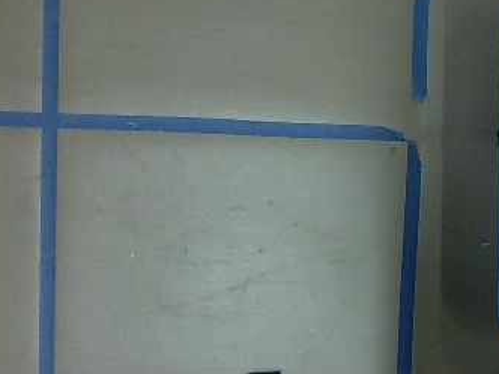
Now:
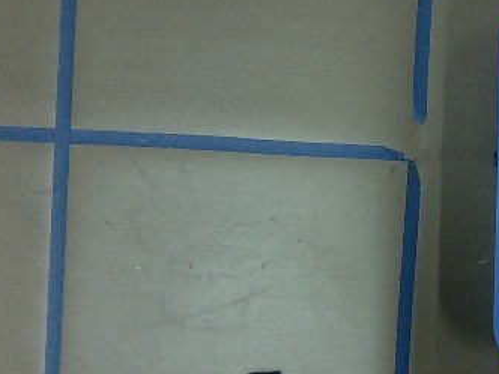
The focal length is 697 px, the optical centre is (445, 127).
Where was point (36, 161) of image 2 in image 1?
[23, 146]
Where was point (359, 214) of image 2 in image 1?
[359, 196]
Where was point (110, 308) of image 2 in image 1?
[104, 297]
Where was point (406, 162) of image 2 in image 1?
[406, 143]
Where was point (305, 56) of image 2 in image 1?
[299, 33]
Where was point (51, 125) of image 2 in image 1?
[38, 109]
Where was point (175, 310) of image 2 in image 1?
[170, 297]
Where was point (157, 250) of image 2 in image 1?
[150, 236]
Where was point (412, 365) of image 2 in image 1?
[416, 350]
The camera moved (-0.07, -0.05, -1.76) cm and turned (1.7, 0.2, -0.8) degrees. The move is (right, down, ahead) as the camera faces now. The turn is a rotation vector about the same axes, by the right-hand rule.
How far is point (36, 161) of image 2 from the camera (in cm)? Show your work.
Match in image 1: (23, 146)
Lens distortion: small
With the camera's turn undone = (23, 146) rotated by (-1.7, -0.2, 0.8) degrees = (19, 161)
Disparity in x = 19 − 36 = -17 px
Pixels from centre = 19 − 445 = -426 px
Depth = (focal length × move right − pixels from centre × move ahead) / disparity = (697 × (-0.07) − (-426) × (-1.76)) / (-17) = (-48.79 − 749.76) / (-17) = -798.55 / (-17) = 47.0 cm
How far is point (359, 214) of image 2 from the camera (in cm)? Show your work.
Match in image 1: (359, 196)
Lens distortion: small
With the camera's turn undone = (359, 196) rotated by (-1.7, -0.2, 0.8) degrees = (355, 216)
Disparity in x = 355 − 359 = -4 px, too small to triangulate
Depth by eye ≈ 49.3 cm
